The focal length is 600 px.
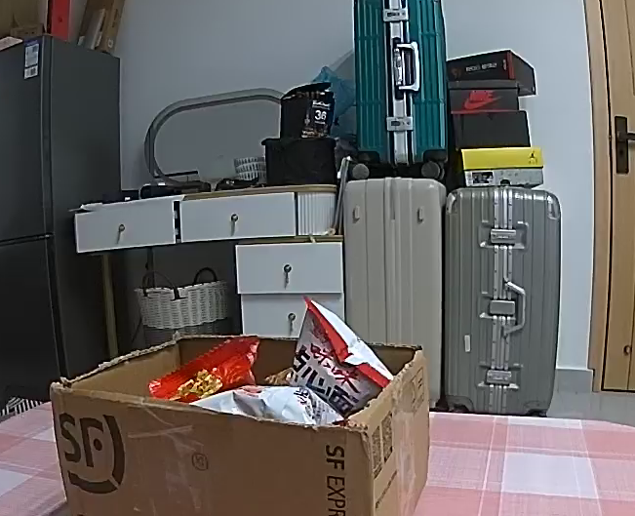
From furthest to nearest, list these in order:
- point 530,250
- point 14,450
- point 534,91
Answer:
point 534,91
point 530,250
point 14,450

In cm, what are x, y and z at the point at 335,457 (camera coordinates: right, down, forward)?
(0.9, 10.2, 29.5)

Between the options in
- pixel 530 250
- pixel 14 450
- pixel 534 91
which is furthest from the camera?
pixel 534 91

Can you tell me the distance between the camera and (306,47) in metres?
2.715

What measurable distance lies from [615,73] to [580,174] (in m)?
0.544

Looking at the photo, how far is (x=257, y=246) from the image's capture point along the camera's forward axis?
2256 millimetres

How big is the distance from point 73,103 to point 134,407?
8.266ft

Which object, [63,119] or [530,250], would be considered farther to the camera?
[63,119]

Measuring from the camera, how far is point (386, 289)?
85.17 inches

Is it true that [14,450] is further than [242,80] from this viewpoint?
No

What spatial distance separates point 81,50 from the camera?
100.65 inches

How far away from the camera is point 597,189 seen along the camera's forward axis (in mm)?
2528

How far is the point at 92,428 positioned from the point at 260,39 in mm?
2662

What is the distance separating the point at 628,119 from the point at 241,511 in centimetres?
275.3

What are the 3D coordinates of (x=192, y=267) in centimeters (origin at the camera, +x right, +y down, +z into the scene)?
(-53.0, 3.1, 253.9)

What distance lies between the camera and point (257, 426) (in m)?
0.308

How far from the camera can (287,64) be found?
2736 mm

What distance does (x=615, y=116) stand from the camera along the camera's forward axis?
250.2cm

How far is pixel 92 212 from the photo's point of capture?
7.665ft

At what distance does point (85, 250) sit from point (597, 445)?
2.173 m

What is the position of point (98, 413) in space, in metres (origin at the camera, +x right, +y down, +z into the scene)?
(-0.142, 0.094, 0.357)

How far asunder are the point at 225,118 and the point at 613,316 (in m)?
1.984

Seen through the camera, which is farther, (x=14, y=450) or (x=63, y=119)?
(x=63, y=119)
